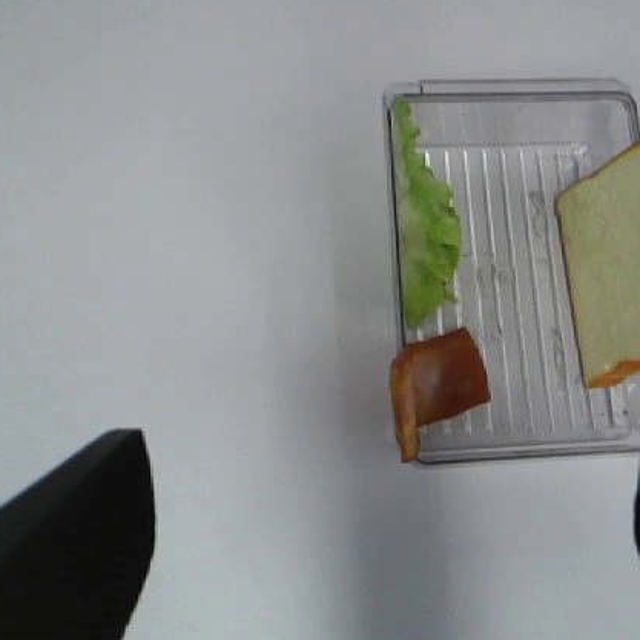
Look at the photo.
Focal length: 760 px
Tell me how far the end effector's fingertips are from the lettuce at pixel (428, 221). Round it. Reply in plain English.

The gap is 22 cm.

